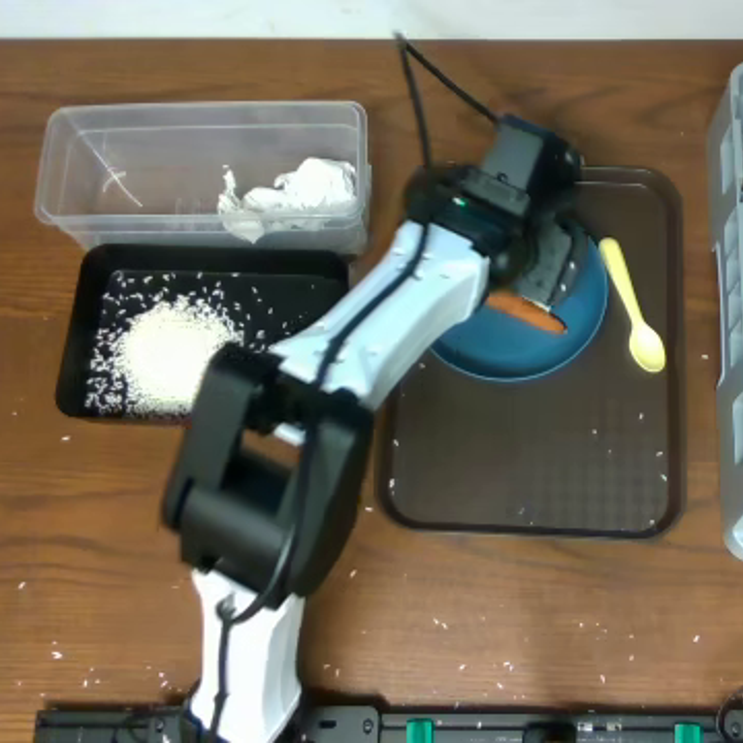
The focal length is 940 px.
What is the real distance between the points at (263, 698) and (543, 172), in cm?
42.7
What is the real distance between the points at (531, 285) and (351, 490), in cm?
35.7
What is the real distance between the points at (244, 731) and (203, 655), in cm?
7.6
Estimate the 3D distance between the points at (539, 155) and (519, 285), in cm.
15.9
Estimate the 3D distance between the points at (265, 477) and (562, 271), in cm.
37.9
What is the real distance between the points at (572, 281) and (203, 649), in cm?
43.1
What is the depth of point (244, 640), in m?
0.578
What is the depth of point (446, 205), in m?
0.652
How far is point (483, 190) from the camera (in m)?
0.702
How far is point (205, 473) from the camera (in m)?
0.507
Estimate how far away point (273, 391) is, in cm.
51.9
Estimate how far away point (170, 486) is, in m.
0.515
